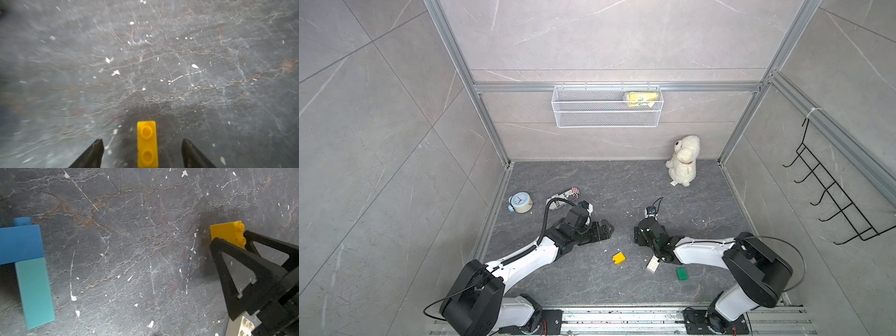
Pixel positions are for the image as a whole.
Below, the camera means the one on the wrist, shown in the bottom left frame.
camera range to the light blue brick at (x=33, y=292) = 12 cm
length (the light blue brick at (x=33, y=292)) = 4 cm
